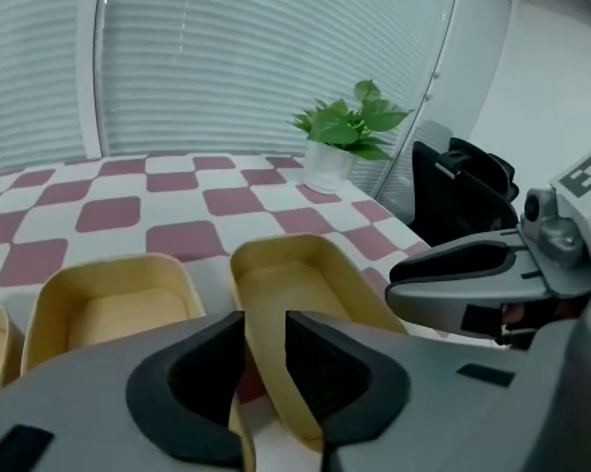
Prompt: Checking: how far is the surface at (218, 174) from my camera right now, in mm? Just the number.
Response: 332

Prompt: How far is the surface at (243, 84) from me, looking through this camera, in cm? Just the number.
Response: 35.0

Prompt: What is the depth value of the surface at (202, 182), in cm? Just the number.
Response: 29.9

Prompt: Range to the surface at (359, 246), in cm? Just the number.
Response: 29.5

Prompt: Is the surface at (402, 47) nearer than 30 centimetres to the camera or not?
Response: No

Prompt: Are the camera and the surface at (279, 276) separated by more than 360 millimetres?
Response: No

